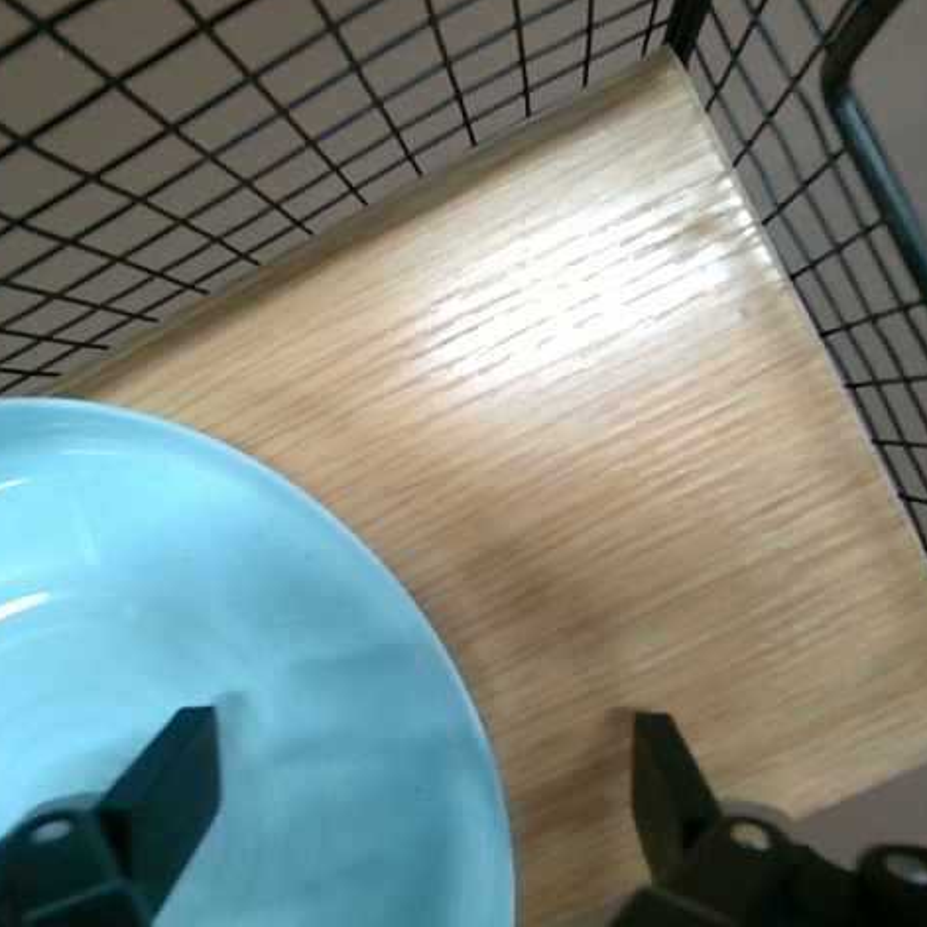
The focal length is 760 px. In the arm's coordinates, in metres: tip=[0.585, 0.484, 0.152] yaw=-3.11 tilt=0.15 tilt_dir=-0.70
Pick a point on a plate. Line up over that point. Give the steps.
Plate: at (146, 632)
Spot straight below the gripper: (433, 734)
Gap right in the image ≈ -0.058 m
Gap up in the image ≈ 0.024 m
Image right, in the arm's axes = (cos(yaw), sin(yaw)) = (cos(-3.11), sin(-3.11)) = (-1.000, -0.032)
Image up, in the arm's axes = (-sin(yaw), cos(yaw)) = (0.032, -1.000)
Move = gap right × image right + gap up × image up = -0.058 × (-1.000, -0.032) + 0.024 × (0.032, -1.000) = (0.059, -0.022) m
New position = tip + move = (0.585, 0.484) + (0.059, -0.022) = (0.644, 0.462) m
Length of the move = √(0.059² + (-0.022)²) = 0.063 m
Already lined up (within 0.02 m)? 0.063 ≥ 0.02, so no
